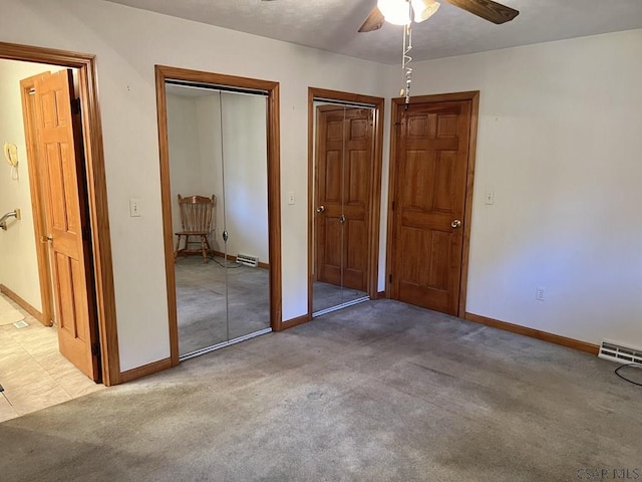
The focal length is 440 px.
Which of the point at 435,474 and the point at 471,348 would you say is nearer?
the point at 435,474

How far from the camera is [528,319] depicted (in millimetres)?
3934

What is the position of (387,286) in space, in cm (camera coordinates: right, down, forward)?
(76, 52, 497)

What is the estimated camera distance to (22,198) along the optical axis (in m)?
4.10

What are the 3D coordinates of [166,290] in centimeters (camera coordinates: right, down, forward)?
(-111, 36, 315)

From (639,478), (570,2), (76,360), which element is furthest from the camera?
(76,360)

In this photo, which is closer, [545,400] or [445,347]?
[545,400]

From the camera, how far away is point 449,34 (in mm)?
3350

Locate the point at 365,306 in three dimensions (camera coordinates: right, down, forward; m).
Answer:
(0.48, 0.70, 4.69)

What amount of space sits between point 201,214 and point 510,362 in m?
2.68

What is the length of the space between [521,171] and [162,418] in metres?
3.39

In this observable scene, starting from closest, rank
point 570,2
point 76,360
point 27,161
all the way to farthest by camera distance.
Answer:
1. point 570,2
2. point 76,360
3. point 27,161

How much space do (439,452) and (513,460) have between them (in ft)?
1.22

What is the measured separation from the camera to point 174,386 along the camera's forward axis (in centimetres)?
299

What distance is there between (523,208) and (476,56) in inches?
56.3

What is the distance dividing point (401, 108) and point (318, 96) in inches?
40.7

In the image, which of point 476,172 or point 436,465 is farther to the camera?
point 476,172

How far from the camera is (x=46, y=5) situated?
2.42 metres

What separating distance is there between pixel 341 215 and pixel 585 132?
229 centimetres

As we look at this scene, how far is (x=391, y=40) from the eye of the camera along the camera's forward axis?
11.7ft

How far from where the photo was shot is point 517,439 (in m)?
2.46

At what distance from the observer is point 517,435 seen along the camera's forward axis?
2498 mm

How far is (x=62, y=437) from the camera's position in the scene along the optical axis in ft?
8.02
